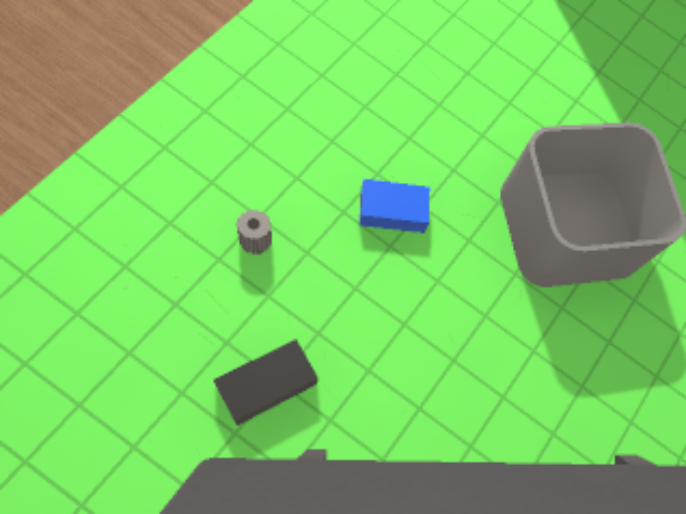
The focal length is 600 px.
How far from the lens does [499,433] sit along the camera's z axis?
0.388 meters

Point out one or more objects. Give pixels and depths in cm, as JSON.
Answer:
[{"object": "block", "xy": [393, 206], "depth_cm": 44.2}, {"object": "bin", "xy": [590, 204], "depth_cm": 47.4}, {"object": "gear", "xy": [253, 232], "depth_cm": 41.4}]

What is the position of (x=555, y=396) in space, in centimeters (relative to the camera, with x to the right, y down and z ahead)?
(15.3, 10.1, 40.3)

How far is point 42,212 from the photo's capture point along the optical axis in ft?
1.421

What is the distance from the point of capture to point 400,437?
0.382 metres

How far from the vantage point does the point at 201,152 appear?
46.6cm

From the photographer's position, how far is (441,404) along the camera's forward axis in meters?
0.394

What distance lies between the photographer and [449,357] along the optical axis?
410 mm

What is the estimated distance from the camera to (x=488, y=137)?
497 millimetres

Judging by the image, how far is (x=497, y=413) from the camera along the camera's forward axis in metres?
0.394
